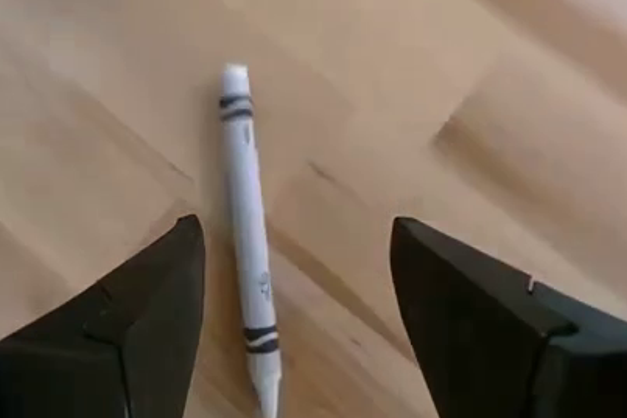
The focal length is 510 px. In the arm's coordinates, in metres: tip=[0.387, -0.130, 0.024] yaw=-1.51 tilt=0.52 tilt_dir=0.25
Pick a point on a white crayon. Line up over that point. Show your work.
White crayon: pixel (249, 241)
Spot straight below the gripper: (308, 234)
Gap right in the picture ≈ -0.016 m
Gap up in the picture ≈ -0.001 m
Picture right, in the arm's axes = (cos(yaw), sin(yaw)) = (cos(-1.51), sin(-1.51)) = (0.061, -0.998)
Picture up, in the arm's axes = (-sin(yaw), cos(yaw)) = (0.998, 0.061)
Move = gap right × picture right + gap up × picture up = -0.016 × (0.061, -0.998) + (-0.001) × (0.998, 0.061) = (-0.002, 0.016) m
Goal = tip + move = (0.387, -0.130) + (-0.002, 0.016) = (0.385, -0.114) m
Distance to move = √((-0.002)² + 0.016²) = 0.016 m
Already lined up (within 0.02 m)? 0.016 < 0.02, so yes
